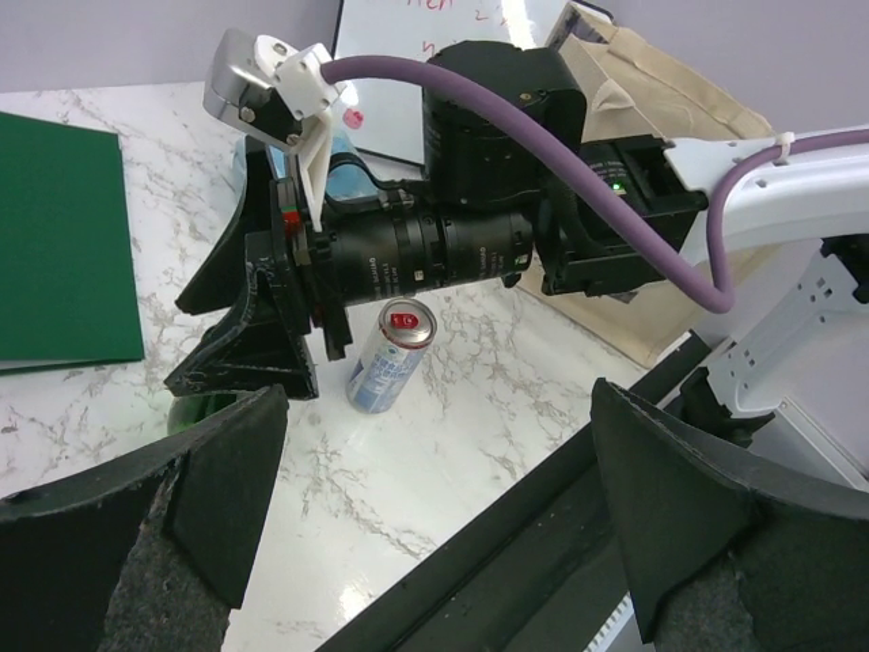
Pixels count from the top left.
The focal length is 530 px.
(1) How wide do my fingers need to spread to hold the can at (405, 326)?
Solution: It measures about 1.9 inches.
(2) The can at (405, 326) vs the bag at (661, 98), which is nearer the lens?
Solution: Going with the can.
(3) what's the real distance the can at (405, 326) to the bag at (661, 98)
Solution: 18.4 inches
